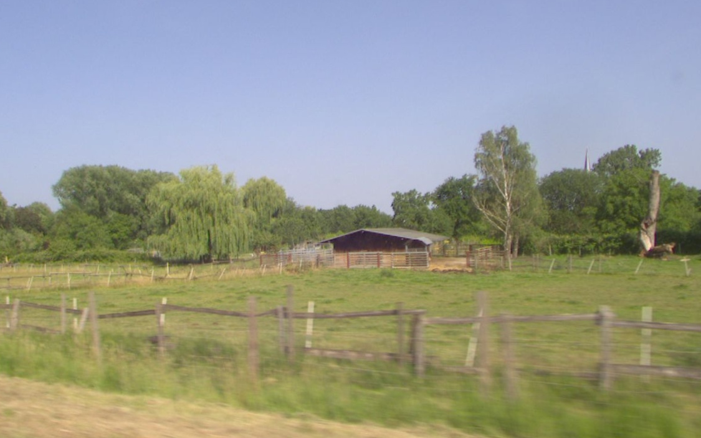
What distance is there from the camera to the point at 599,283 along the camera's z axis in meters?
43.3

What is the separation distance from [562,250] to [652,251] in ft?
31.3

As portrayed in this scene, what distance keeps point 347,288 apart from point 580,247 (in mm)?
35900

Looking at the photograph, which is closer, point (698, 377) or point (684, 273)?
point (698, 377)

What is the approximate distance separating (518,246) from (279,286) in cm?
3339

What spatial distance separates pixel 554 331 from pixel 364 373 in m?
11.9

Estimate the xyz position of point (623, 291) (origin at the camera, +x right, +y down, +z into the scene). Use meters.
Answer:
(15.69, 4.14, 37.11)

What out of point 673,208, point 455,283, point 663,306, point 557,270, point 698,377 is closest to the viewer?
point 698,377

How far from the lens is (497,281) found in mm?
45182

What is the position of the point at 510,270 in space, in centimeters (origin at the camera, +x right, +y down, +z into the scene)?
(1330, 423, 5320)

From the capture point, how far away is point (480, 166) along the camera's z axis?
70.1 m

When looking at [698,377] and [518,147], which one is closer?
[698,377]

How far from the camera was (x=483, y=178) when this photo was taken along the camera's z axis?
228 feet

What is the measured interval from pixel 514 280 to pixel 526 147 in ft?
86.7

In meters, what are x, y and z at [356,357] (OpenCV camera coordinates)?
(0.10, 2.38, 10.85)

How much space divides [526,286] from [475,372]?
110 feet

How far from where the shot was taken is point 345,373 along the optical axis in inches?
430

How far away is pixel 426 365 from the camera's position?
10.3 metres

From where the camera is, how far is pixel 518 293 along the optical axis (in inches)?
1387

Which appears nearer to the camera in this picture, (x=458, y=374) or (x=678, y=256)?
(x=458, y=374)

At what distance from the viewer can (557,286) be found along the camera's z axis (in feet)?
136

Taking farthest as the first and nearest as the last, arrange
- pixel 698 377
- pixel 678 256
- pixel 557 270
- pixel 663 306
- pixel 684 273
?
pixel 678 256 > pixel 557 270 > pixel 684 273 > pixel 663 306 > pixel 698 377

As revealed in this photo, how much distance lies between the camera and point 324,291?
135 ft
